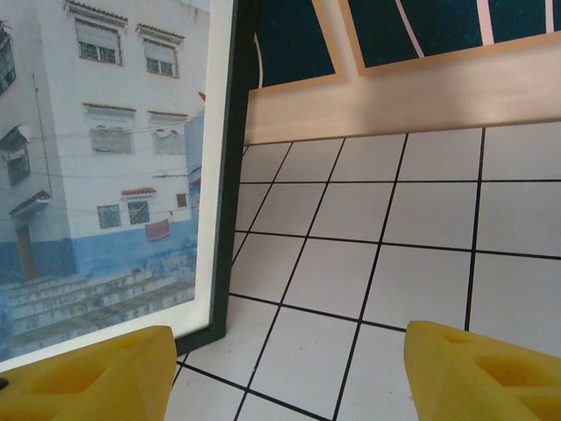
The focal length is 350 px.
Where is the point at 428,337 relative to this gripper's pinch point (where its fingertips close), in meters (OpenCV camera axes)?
(0.032, -0.006, -0.015)

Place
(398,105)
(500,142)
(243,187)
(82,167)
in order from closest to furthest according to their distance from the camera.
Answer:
(82,167)
(500,142)
(398,105)
(243,187)

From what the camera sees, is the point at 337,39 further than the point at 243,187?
No

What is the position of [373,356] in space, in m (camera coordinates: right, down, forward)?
(0.091, 0.139, 0.336)

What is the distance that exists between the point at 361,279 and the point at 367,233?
6.4 centimetres

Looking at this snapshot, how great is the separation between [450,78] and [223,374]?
1.485 feet

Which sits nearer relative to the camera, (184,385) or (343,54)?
(184,385)

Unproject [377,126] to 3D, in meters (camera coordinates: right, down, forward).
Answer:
(0.150, -0.135, 0.532)

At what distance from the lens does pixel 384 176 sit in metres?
0.480

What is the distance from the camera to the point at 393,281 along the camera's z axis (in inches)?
14.84

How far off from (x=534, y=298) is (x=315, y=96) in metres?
0.383

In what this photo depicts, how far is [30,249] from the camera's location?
0.250 meters

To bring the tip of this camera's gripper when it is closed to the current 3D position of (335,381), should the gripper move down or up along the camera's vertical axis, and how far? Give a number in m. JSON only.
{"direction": "down", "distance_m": 0.128}

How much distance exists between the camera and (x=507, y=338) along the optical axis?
30.1 centimetres

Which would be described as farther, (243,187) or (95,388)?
(243,187)

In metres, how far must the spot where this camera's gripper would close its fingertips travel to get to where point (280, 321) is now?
0.323

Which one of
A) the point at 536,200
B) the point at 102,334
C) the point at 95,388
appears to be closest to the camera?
the point at 95,388

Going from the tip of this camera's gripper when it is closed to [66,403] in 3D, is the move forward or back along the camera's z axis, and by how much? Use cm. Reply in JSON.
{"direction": "back", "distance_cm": 3.6}

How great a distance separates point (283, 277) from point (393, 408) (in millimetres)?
191

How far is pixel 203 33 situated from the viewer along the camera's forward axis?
0.904 feet

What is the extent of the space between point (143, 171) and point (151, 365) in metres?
0.231

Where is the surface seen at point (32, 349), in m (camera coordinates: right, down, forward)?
(-0.195, 0.107, 0.270)

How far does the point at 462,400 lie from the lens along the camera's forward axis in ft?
0.210

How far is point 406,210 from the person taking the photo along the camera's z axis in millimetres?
430

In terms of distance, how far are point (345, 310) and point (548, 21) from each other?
367 millimetres

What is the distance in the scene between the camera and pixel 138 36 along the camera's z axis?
251 mm

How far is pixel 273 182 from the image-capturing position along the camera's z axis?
571mm
